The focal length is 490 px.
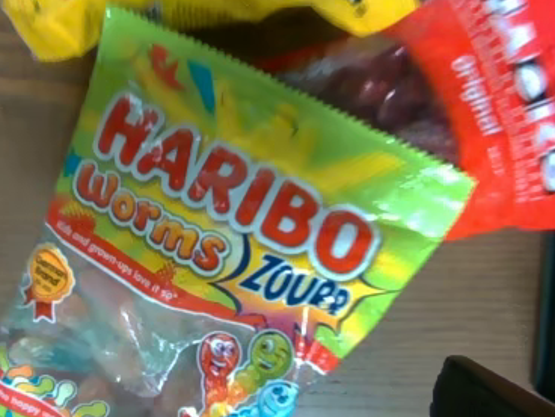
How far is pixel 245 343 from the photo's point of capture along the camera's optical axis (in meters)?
0.179

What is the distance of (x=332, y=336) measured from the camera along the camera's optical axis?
181 mm

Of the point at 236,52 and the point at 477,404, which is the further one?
the point at 236,52

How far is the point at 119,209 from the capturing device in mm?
176

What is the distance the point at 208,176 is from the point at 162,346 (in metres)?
0.066

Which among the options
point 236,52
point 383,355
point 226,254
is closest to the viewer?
point 226,254

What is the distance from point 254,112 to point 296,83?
0.023 metres

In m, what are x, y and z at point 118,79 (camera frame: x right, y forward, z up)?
(-0.059, 0.175, 0.048)

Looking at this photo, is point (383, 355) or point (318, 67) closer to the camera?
point (318, 67)

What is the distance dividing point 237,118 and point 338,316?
78 millimetres

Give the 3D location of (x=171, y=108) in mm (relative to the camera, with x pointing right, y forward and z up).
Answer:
(-39, 174, 36)

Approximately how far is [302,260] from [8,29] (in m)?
0.158

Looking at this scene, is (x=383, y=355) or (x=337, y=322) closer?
(x=337, y=322)

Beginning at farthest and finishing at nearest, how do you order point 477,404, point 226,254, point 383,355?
point 383,355 > point 226,254 > point 477,404

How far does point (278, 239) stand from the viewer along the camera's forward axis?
0.172 m

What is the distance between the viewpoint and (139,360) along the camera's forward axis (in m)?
0.181

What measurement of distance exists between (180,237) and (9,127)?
0.095 m

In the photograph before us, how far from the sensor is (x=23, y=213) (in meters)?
0.198

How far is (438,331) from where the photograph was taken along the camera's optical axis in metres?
0.227

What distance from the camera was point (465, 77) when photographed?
0.188 m

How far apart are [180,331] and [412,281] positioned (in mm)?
106

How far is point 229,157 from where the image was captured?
17.3cm

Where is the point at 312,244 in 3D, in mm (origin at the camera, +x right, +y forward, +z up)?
(12, 173, -12)
